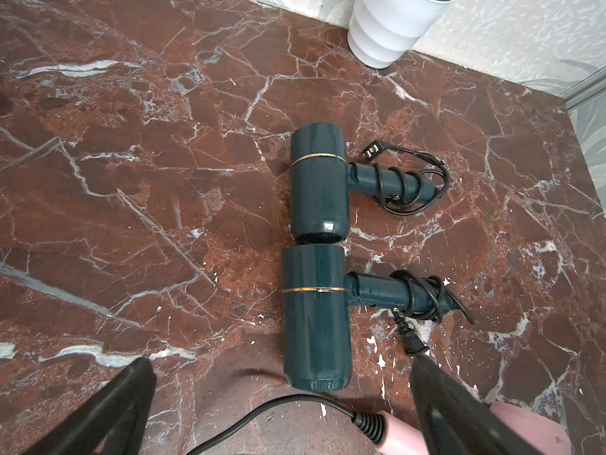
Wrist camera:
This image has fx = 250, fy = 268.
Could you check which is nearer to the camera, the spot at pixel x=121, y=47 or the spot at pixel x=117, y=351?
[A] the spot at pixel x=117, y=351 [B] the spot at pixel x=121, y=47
A
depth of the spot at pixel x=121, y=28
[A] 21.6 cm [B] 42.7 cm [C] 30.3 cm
C
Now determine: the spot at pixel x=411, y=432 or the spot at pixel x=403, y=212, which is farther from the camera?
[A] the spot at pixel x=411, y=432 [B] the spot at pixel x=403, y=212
B
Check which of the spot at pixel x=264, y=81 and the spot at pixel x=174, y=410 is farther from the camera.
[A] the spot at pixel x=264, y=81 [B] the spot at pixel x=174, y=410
A
